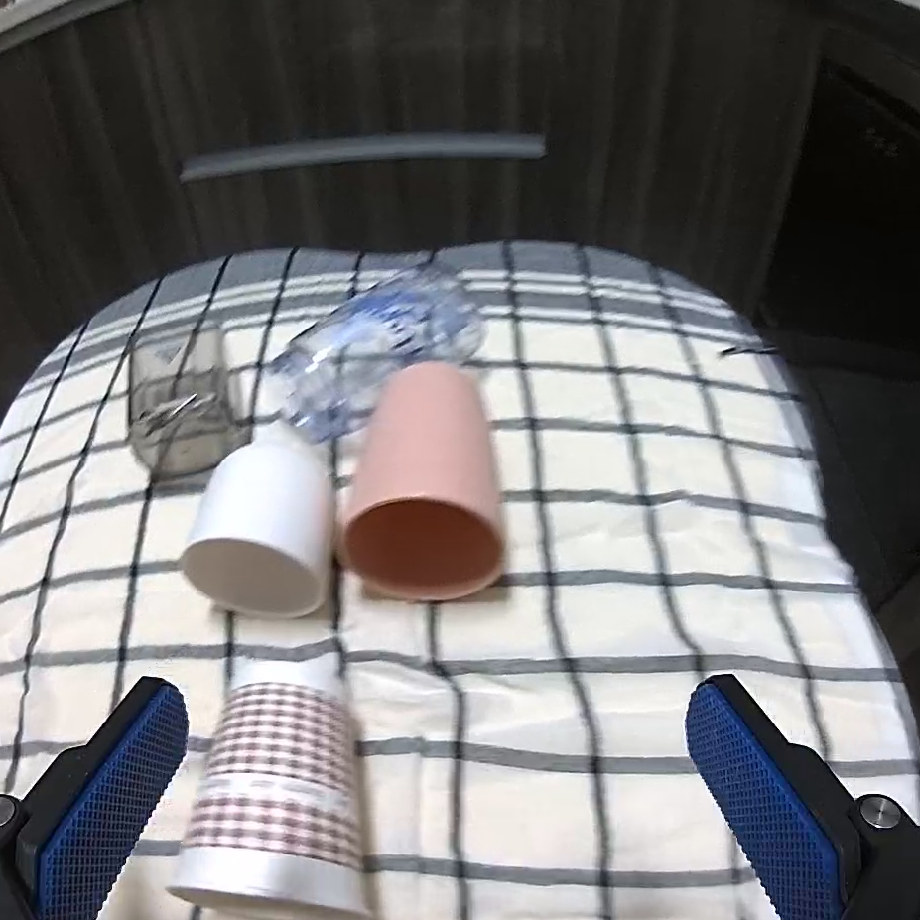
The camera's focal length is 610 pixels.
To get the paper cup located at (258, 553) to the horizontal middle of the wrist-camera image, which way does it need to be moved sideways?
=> Right.
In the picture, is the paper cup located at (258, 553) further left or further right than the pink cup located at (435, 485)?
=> Left.
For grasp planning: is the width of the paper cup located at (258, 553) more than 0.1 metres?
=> No.
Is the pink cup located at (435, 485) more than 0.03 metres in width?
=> Yes.
